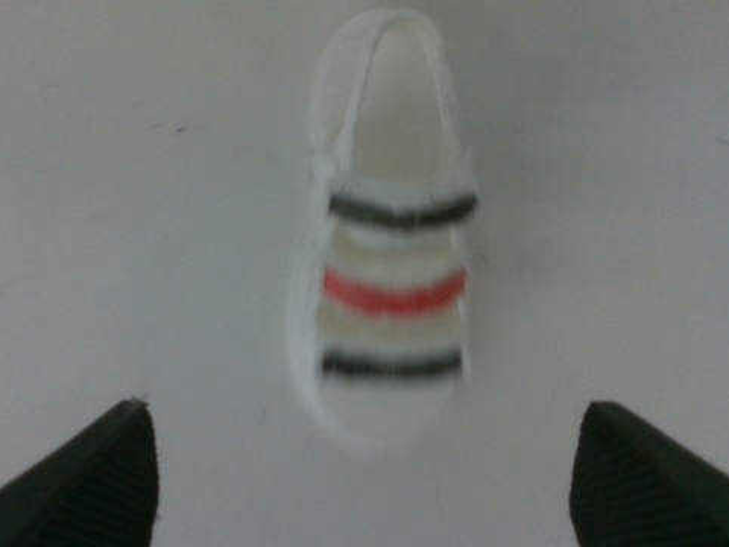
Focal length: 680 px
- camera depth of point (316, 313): 21 cm
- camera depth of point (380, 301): 20 cm
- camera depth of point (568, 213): 23 cm
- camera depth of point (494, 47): 23 cm
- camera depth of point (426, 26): 23 cm
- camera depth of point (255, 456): 21 cm
